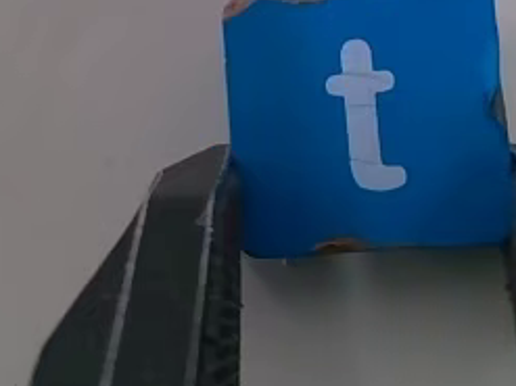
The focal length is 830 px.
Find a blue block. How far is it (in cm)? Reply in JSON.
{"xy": [364, 86], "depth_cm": 9.8}
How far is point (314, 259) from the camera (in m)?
0.095
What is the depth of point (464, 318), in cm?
9.2
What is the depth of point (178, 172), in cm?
9.4
